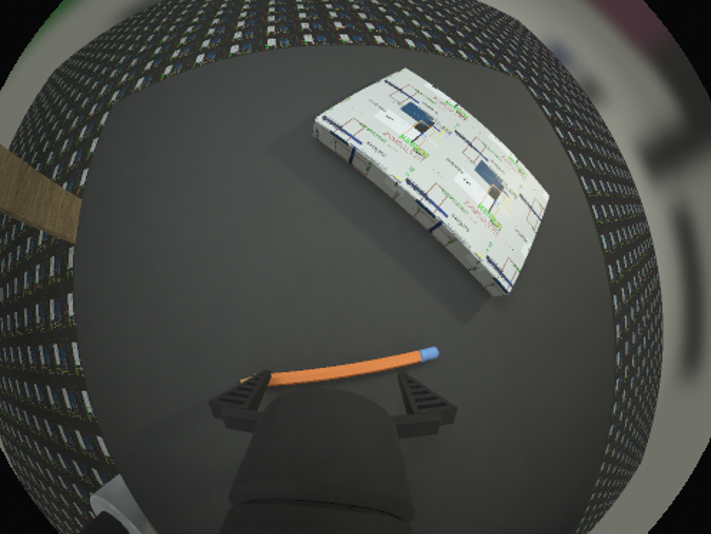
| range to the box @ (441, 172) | 177 millimeters |
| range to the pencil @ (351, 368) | 154 millimeters |
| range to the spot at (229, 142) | 179 millimeters |
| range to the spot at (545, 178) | 236 millimeters |
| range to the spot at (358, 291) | 173 millimeters |
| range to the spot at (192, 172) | 169 millimeters |
